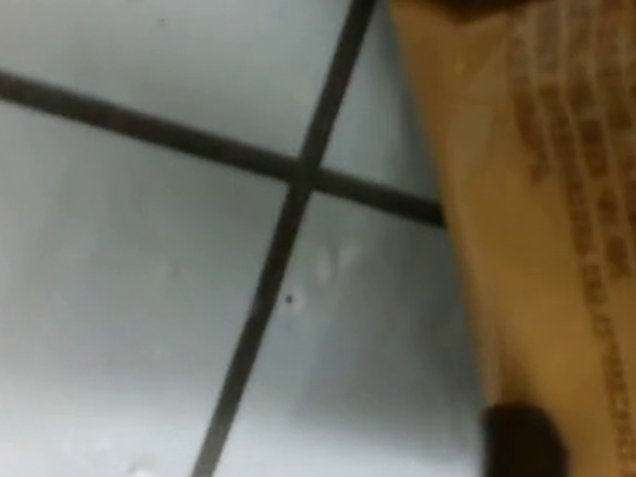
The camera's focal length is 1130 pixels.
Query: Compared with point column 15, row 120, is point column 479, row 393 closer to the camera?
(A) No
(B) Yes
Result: (A) No
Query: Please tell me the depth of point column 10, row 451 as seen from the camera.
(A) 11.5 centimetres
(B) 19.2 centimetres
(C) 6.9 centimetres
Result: (A) 11.5 centimetres
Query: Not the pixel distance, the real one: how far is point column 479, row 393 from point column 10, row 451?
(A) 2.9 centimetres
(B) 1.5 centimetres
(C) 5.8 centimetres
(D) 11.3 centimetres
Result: (C) 5.8 centimetres
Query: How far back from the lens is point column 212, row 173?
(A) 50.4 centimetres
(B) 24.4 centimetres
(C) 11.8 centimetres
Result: (C) 11.8 centimetres
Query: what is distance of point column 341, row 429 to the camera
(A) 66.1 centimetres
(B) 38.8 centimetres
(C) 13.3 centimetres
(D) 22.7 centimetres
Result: (C) 13.3 centimetres
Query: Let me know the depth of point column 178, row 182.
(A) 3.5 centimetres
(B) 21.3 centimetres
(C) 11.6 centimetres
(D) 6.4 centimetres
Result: (C) 11.6 centimetres
